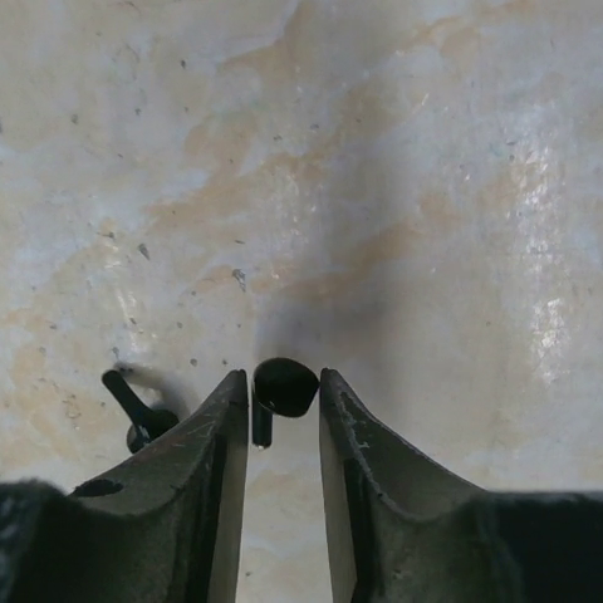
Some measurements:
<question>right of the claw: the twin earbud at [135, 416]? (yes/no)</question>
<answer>No.</answer>
